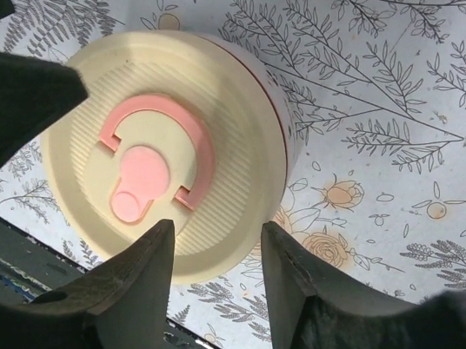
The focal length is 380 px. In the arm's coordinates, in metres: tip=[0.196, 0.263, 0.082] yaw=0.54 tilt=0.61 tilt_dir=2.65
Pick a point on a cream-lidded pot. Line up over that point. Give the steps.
Cream-lidded pot: at (173, 148)
Spot straight below the gripper: (226, 217)
Offset right in the picture ≈ -0.022 m
Offset up in the picture ≈ 0.029 m
Picture right, in the arm's axes = (cos(yaw), sin(yaw)) = (cos(0.54), sin(0.54)) = (0.858, 0.514)
Picture up, in the arm's axes = (-sin(yaw), cos(yaw)) = (-0.514, 0.858)
Move = offset right × picture right + offset up × picture up = -0.022 × (0.858, 0.514) + 0.029 × (-0.514, 0.858) = (-0.034, 0.014) m
Goal = tip + move = (0.196, 0.263) + (-0.034, 0.014) = (0.162, 0.277) m
Distance to move = √((-0.034)² + 0.014²) = 0.037 m
Already lined up (within 0.02 m)? 0.037 ≥ 0.02, so no
